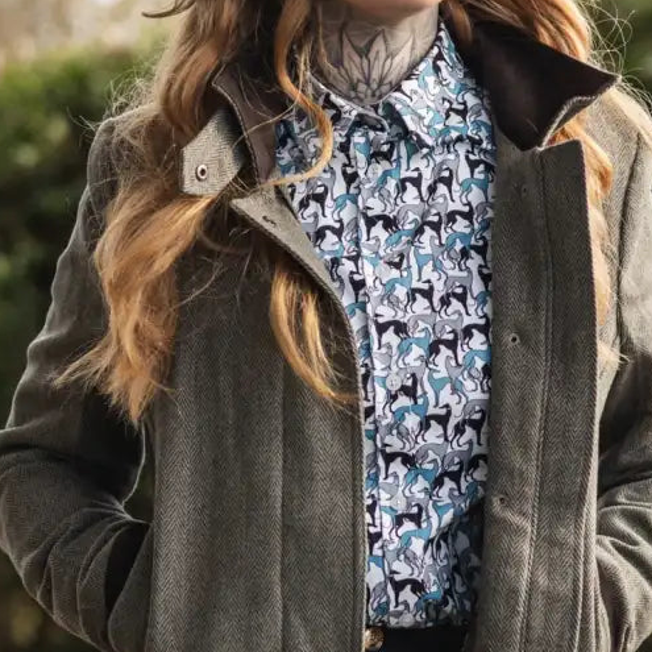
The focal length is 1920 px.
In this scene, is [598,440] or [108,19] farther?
[108,19]

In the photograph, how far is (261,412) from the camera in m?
2.22

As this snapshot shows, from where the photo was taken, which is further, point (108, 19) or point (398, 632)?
point (108, 19)

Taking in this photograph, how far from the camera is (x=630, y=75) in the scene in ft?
19.7

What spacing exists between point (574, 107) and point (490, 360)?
34 centimetres

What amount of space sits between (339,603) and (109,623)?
1.05ft

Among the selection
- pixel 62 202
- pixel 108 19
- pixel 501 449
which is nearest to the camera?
pixel 501 449

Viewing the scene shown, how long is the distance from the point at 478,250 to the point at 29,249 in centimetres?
602

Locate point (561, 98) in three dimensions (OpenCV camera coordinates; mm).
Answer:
(290, -280, 2367)

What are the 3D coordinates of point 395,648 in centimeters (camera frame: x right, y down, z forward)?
(8, 38, 222)

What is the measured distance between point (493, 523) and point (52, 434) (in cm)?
68

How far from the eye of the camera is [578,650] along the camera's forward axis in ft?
7.28

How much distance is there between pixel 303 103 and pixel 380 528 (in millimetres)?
535

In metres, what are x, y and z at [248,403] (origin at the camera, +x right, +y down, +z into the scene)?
(-0.09, 0.09, 2.24)

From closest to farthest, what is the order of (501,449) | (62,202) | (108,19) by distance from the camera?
1. (501,449)
2. (62,202)
3. (108,19)

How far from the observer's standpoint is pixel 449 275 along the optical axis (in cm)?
231

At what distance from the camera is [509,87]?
7.93ft

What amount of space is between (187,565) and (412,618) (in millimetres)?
269

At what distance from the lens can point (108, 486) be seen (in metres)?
2.61

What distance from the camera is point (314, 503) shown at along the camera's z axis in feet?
7.13

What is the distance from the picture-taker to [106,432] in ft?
8.43

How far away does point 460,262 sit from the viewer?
2311mm

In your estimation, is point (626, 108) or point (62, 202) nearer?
point (626, 108)
